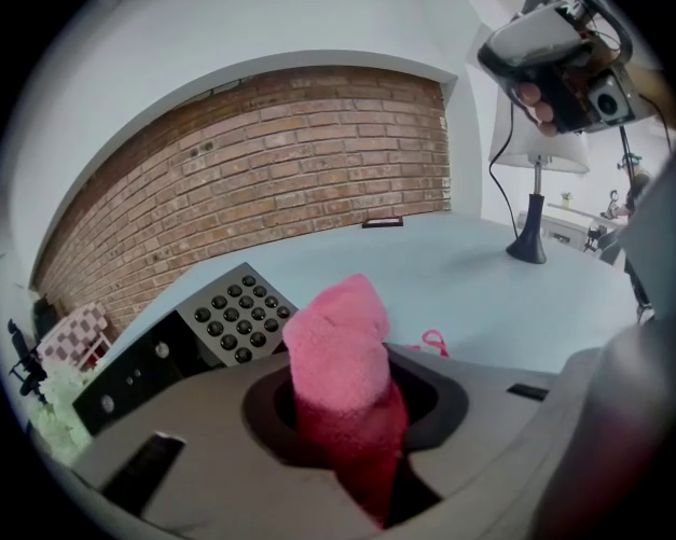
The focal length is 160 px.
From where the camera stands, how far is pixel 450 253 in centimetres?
30.4

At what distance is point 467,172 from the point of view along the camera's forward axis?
53.0 cm

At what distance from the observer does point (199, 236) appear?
1.821 ft

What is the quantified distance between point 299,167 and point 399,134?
0.442m

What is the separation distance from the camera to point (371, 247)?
1.340 ft

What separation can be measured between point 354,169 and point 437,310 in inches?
23.34

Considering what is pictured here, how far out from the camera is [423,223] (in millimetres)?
533

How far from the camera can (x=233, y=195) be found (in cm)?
52.6

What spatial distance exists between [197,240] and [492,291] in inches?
35.96

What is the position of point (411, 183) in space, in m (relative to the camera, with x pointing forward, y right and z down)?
(0.625, 0.323, -0.382)

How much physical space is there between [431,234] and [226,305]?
1.628ft

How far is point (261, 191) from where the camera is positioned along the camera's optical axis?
54.2cm

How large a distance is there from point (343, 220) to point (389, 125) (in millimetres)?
452

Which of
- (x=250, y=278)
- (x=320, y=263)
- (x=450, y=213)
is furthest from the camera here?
(x=450, y=213)

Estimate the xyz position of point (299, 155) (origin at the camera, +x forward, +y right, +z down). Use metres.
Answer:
(0.514, -0.146, -0.420)

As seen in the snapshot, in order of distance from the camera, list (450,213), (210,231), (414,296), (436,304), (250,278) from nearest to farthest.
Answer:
(250,278) < (436,304) < (414,296) < (210,231) < (450,213)

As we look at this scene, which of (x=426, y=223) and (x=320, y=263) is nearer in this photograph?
(x=320, y=263)

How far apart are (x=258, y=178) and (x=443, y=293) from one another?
2.175 feet

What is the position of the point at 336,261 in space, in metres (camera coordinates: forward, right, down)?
(0.367, -0.002, -0.020)

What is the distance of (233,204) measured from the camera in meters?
0.538

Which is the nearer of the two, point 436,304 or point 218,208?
point 436,304

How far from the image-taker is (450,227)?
1.493 ft

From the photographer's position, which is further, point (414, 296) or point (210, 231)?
point (210, 231)
